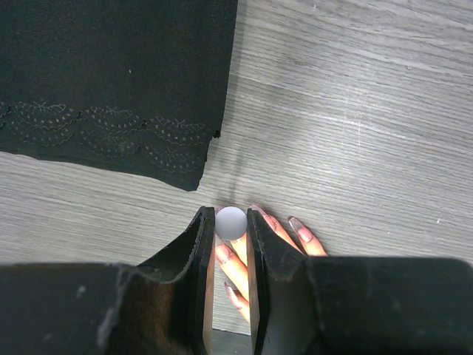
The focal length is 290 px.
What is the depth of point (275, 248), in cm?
9.0
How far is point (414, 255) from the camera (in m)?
0.22
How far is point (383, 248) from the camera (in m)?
0.21
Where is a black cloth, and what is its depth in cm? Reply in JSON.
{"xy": [111, 74], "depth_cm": 14.2}
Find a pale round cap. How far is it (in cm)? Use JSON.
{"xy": [232, 224], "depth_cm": 14.9}
